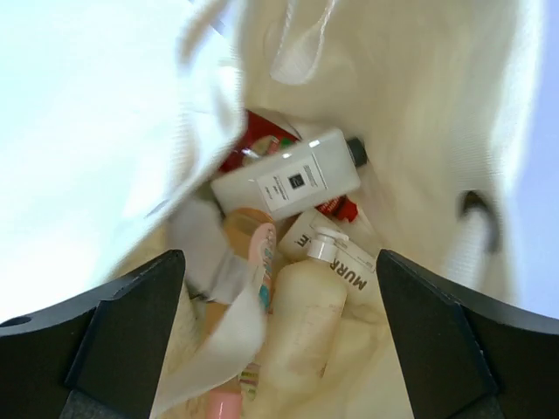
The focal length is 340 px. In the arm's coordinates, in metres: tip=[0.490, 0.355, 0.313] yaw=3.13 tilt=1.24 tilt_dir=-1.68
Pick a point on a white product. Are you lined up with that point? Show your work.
White product: pixel (288, 182)
Going straight down, the gripper lands at: (216, 309)
Error right in the image ~ 0.065 m
Error up in the image ~ 0.134 m
Image right, in the arm's axes = (cos(yaw), sin(yaw)) = (cos(3.13), sin(3.13)) = (-1.000, 0.012)
Image up, in the arm's axes = (-sin(yaw), cos(yaw)) = (-0.012, -1.000)
Move = error right * image right + error up * image up = 0.065 * (-1.000, 0.012) + 0.134 * (-0.012, -1.000) = (-0.067, -0.133) m
New position = tip + move = (0.490, 0.355) + (-0.067, -0.133) = (0.423, 0.222) m
Length of the move = sqrt((-0.067)**2 + (-0.133)**2) = 0.149 m
Lined up (within 0.02 m)? 0.149 >= 0.02, so no
